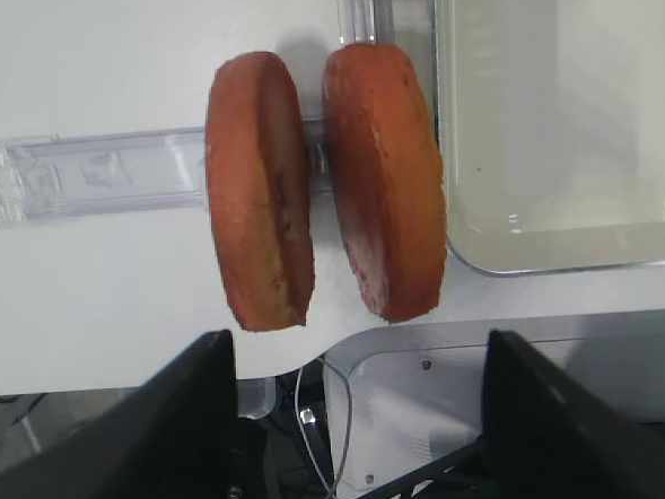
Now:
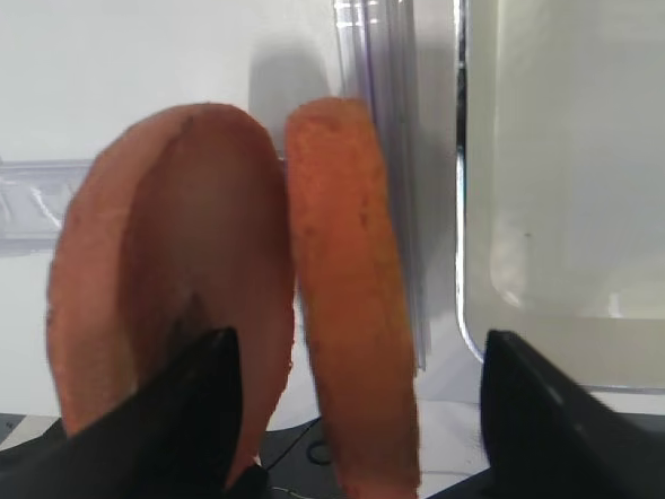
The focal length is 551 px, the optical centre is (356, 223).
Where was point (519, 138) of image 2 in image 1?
[467, 97]
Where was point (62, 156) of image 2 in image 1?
[116, 130]
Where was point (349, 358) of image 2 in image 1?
[405, 165]
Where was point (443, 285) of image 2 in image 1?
hidden
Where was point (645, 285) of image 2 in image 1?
[559, 203]
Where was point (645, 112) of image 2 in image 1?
[546, 75]
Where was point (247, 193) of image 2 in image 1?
[292, 124]
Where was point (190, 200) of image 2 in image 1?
[275, 106]
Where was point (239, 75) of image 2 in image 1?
hidden
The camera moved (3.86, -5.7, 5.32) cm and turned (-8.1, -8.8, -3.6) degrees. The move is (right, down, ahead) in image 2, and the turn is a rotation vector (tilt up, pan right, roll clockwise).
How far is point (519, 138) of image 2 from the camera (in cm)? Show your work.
In image 1: (467, 97)
Lens distortion: small
Without the rotation = (467, 97) rotated by (8.1, 8.8, 3.6) degrees = (577, 14)
Shift in y = 14 - 138 = -124 px
Pixels from centre = 14 - 223 = -209 px
Depth = (focal length × move down - pixels from centre × move ahead) / shift = (551 × (-5.7) - (-209) × 5.32) / (-124) = (-3140.7 - (-1111.88)) / (-124) = -2028.82 / (-124) = 16.4 cm
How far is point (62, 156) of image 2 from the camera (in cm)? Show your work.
In image 1: (116, 130)
Lens distortion: small
Without the rotation = (116, 130) rotated by (8.1, 8.8, 3.6) degrees = (213, 42)
Shift in x = 213 - 62 = 151 px
Pixels from centre = 213 - 356 = -143 px
Depth = (focal length × move right - pixels from centre × move ahead) / shift = (551 × 3.86 - (-143) × 5.32) / 151 = (2126.86 - (-760.76)) / 151 = 2887.62 / 151 = 19.1 cm
